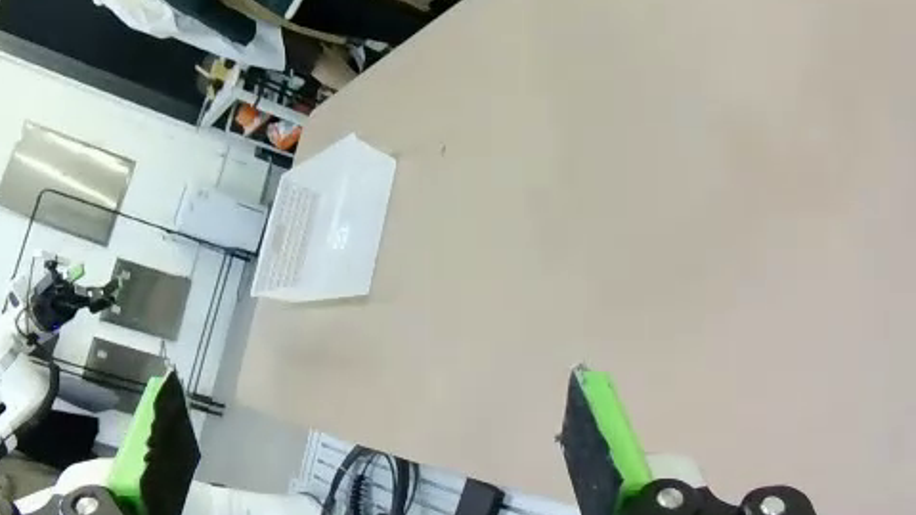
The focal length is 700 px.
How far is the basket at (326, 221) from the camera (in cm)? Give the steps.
Physical size ≈ 24.6 cm
Edge pixels: (307, 302), (344, 136)
Size in pixels = √((344 − 307)² + (302 − 136)²) = 170 px
Depth = focal length × physical size ÷ size in pixels = 700 × 24.6 ÷ 170 = 101.3 cm
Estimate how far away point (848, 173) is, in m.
0.356
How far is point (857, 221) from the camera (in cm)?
34.2
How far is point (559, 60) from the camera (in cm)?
68.0
